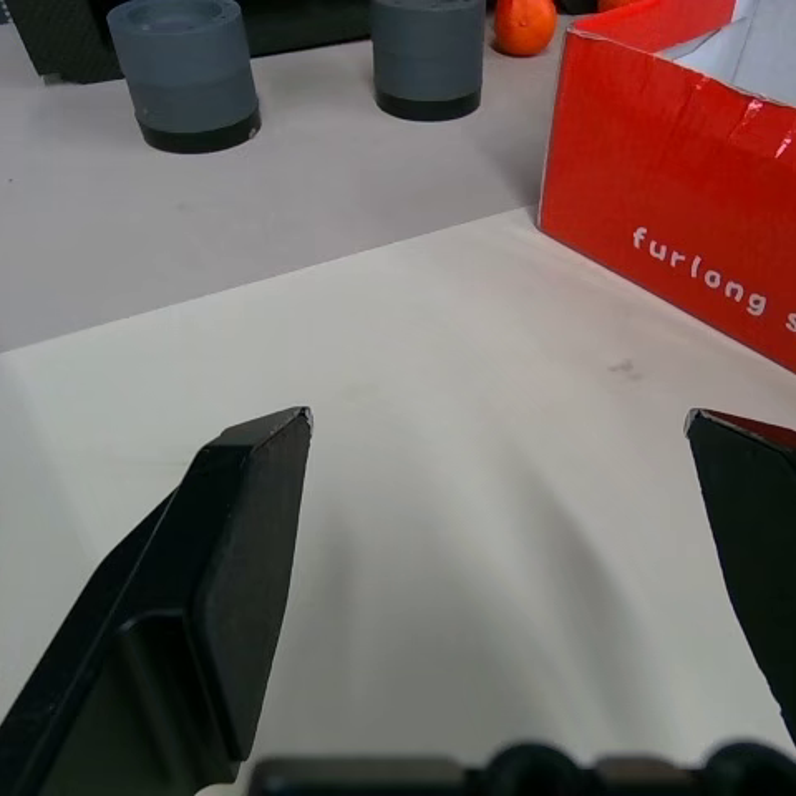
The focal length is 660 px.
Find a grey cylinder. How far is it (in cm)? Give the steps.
Position in the image: (179, 48)
Endpoints: (128, 84), (249, 60)
Size in pixels = √((249 − 128)² + (84 − 60)²) = 123 px
Physical size ≈ 6.0 cm
Distance from the camera = focal length × physical size / size in pixels = 660 × 6.0 / 123 = 32.2 cm
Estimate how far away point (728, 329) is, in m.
0.247
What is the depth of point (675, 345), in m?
0.245
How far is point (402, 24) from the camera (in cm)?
33.7
